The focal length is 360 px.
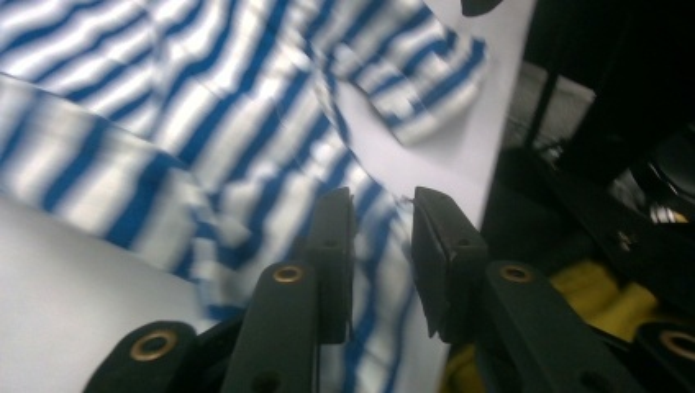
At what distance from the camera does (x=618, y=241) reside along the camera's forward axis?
0.843ft

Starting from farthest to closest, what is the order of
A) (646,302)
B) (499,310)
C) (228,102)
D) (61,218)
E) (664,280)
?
(664,280)
(646,302)
(228,102)
(61,218)
(499,310)

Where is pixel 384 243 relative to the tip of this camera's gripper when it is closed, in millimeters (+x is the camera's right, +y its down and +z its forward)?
(3, 9, 9)

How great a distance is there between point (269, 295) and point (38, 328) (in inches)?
3.49

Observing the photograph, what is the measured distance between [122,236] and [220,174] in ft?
0.12

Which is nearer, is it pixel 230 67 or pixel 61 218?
pixel 61 218

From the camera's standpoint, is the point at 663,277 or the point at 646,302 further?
the point at 663,277

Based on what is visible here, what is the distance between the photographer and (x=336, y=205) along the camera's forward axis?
0.10 metres

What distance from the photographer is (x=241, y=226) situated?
120mm

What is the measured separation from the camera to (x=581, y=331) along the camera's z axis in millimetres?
56

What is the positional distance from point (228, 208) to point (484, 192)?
0.388 ft

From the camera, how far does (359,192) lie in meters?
0.14

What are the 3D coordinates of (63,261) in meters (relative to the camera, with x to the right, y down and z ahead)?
(-0.092, 0.021, 0.114)

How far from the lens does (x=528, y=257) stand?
0.828ft

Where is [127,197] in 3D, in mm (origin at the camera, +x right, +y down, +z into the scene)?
(-66, 0, 106)

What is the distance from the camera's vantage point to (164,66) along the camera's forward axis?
15.6cm

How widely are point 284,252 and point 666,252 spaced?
11.35 inches

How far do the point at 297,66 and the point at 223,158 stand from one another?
6.4 centimetres

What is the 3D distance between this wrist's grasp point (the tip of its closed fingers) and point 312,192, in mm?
34

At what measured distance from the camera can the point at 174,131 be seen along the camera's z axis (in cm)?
13.4

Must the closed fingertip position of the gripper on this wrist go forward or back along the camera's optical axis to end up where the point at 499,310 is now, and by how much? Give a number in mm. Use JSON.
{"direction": "back", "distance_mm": 50}

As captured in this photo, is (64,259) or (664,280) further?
(664,280)

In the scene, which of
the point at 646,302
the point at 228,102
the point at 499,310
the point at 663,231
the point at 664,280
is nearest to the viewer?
the point at 499,310

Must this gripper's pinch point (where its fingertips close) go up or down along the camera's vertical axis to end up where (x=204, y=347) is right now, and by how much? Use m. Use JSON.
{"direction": "down", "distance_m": 0.019}

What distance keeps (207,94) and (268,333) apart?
0.384 feet

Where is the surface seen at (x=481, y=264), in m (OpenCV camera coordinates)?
(0.028, 0.014, 0.074)

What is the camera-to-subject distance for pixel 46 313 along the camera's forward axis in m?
0.11
